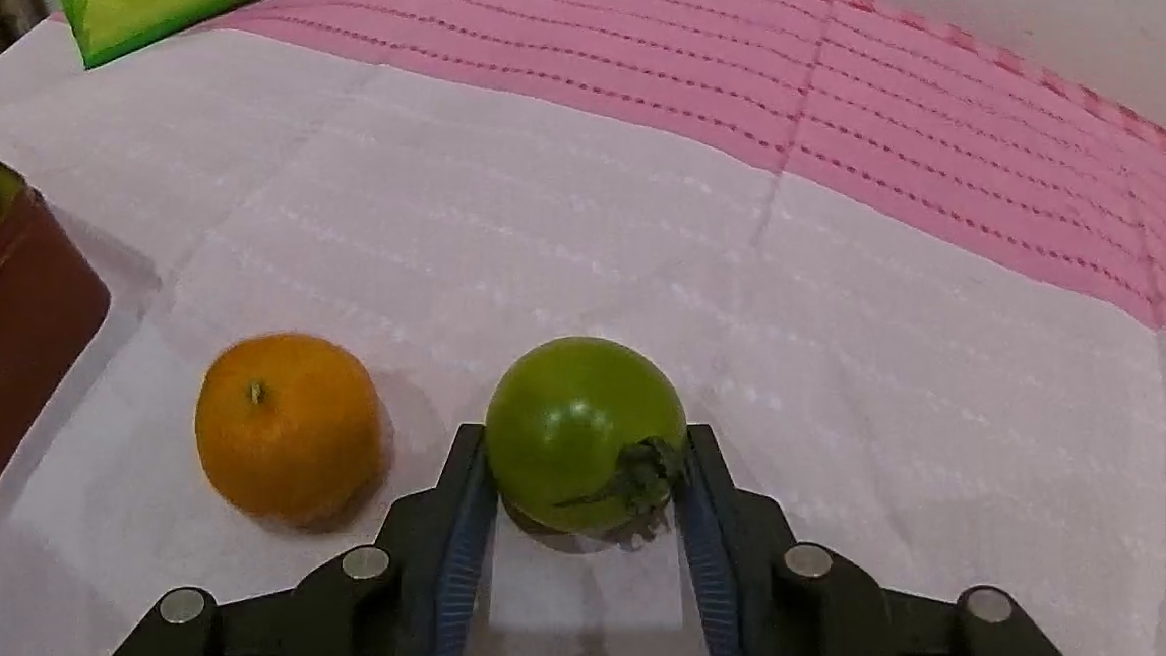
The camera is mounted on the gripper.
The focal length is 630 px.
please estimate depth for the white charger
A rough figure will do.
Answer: Can't see any white charger
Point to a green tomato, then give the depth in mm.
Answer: (581, 430), 100 mm
